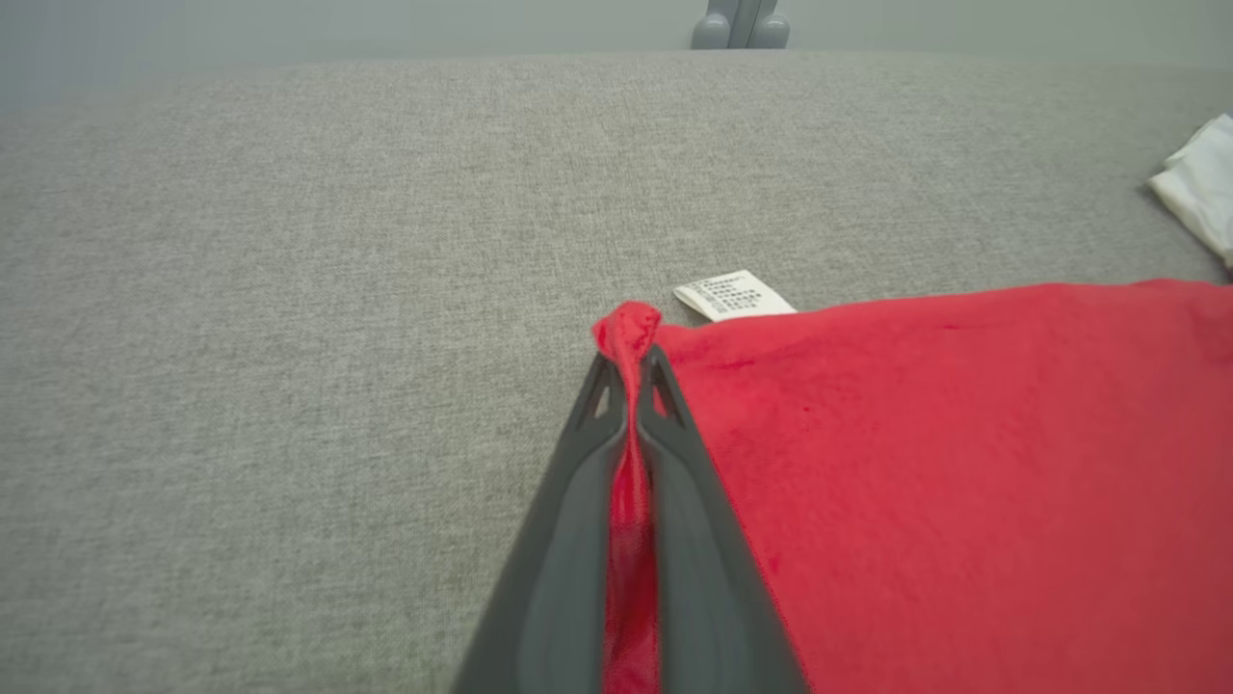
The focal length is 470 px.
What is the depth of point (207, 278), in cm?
13.9
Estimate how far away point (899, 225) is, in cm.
16.3
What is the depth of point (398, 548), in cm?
10.5
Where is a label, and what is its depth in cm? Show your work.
Pixel: (725, 297)
Opposite edges: (680, 300), (774, 290)
Apparent span = sqrt((774 - 680)^2 + (300 - 290)^2) = 95 px
Real span: about 2.9 cm
Depth = focal length * real span / apparent span = 470 * 2.9 / 95 = 14.3 cm
